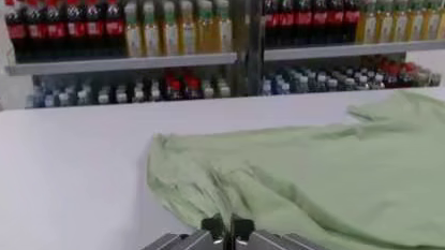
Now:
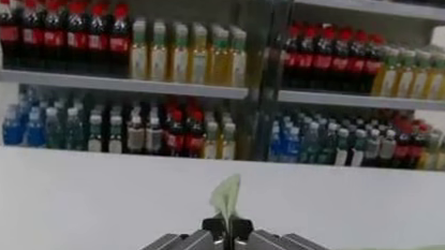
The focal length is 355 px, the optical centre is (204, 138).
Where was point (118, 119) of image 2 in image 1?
[123, 96]
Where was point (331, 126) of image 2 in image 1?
[320, 78]
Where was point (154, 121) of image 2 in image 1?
[156, 94]
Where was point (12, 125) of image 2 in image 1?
hidden
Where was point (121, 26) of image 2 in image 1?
[114, 10]
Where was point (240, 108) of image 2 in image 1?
[235, 74]
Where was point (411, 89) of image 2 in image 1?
[393, 33]
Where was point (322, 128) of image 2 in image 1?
[311, 81]
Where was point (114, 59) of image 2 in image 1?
[112, 42]
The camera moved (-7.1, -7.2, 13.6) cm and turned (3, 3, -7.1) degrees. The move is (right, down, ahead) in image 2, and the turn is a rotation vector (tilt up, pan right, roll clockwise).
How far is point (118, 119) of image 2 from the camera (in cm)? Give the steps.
Same point in image 1: (123, 96)
Lens distortion: small
Without the rotation = (123, 96) rotated by (-3, -3, 7.1) degrees = (108, 103)
Disparity in y = 103 - 119 = -16 px
Pixels from centre = 103 - 138 = -35 px
Depth = (focal length * move down - pixels from centre * move ahead) / disparity = (355 * (-7.2) - (-35) * 13.6) / (-16) = (-2556 - (-476)) / (-16) = -2080 / (-16) = 130.0 cm
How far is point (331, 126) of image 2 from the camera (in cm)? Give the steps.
Same point in image 1: (320, 78)
Lens distortion: small
Without the rotation = (320, 78) rotated by (-3, -3, 7.1) degrees = (304, 111)
Disparity in x = 304 - 331 = -27 px
Pixels from centre = 304 - 204 = 100 px
Depth = (focal length * move right - pixels from centre * move ahead) / disparity = (355 * (-7.1) - 100 * 13.6) / (-27) = (-2520.5 - 1360) / (-27) = -3880.5 / (-27) = 143.7 cm
